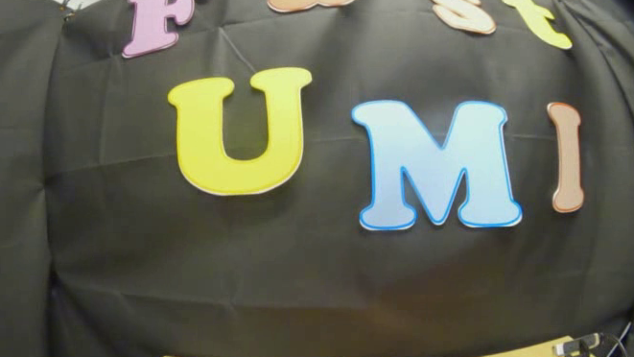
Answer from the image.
camera range to the black booth wall at <259, 264>: 64.1 cm
point <152, 337> camera range: 60.8 cm
closer one (point <89, 274>, point <129, 24>): point <89, 274>
spatial distance point <129, 24> to the black booth wall at <259, 264>: 104.8 cm
viewer distance to point <434, 346>: 60.2 cm
